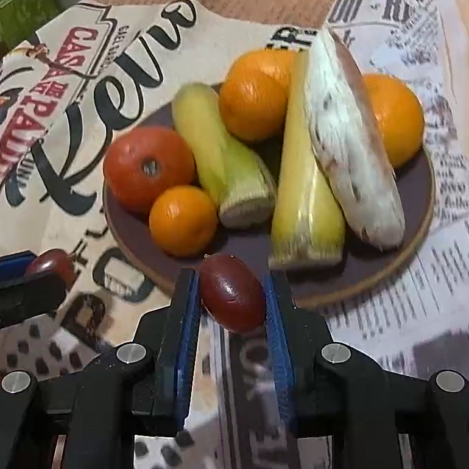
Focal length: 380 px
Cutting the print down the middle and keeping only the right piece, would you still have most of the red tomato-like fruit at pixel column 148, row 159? no
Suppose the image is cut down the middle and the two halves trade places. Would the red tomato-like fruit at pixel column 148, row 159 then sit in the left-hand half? no
